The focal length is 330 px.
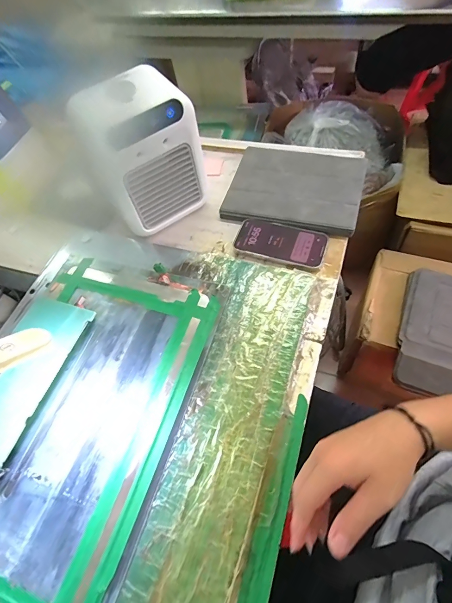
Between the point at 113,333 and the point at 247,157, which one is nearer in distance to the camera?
the point at 113,333

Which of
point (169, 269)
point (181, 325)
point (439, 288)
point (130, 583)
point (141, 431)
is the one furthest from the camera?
point (439, 288)

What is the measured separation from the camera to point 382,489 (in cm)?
29.7

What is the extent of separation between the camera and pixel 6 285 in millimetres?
593

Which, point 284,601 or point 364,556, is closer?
point 364,556

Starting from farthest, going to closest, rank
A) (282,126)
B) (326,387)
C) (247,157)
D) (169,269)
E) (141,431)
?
1. (282,126)
2. (326,387)
3. (247,157)
4. (169,269)
5. (141,431)

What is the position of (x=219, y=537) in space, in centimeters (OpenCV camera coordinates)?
(-0.7, 25.6, 36.1)

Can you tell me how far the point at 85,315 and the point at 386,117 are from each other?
124.2cm

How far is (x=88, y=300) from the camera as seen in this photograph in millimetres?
540

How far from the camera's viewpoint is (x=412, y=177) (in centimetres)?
109.6

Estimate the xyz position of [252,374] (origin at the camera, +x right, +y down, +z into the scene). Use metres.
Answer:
(0.035, 0.098, 0.446)

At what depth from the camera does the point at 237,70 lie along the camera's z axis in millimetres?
1368

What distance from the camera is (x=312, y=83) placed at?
6.103ft

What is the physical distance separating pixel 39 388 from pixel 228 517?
0.30 m

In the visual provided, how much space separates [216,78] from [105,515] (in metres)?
1.62

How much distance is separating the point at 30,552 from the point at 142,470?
144 mm

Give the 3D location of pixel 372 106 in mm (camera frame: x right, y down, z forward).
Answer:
(524, -698, 1194)

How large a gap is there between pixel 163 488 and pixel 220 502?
69mm

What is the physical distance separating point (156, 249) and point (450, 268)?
83.6cm

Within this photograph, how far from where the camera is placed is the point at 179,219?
24.34 inches

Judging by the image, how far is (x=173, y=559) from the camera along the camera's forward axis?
357 mm

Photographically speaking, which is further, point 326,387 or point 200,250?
point 326,387

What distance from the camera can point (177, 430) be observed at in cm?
42.3
